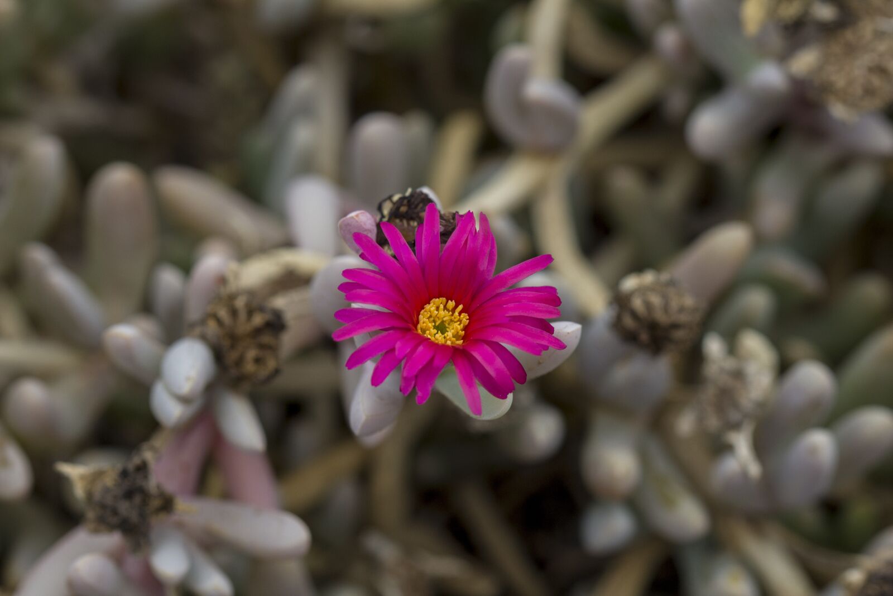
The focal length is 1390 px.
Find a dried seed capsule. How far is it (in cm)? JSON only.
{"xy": [120, 497], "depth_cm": 27.0}
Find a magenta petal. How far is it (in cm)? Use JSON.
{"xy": [430, 249], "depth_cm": 22.8}
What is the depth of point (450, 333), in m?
0.232
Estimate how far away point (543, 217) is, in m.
0.342
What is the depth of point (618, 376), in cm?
30.5
